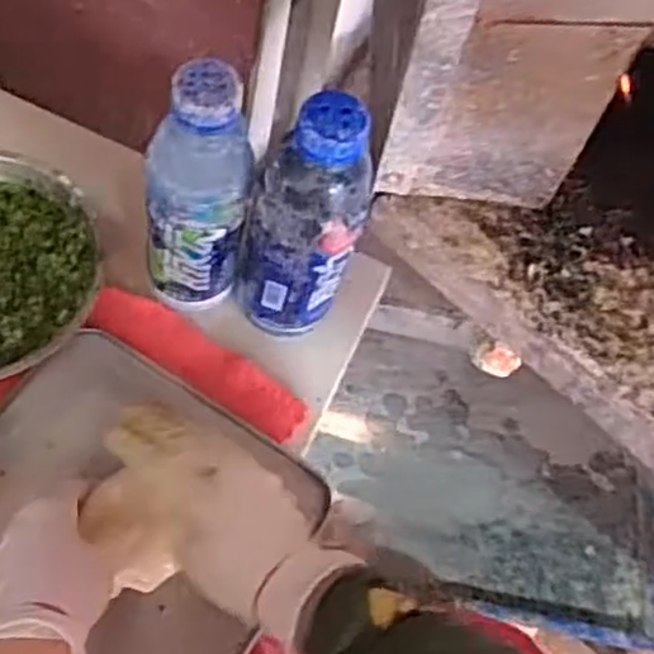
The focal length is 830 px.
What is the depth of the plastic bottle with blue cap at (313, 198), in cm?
55.0
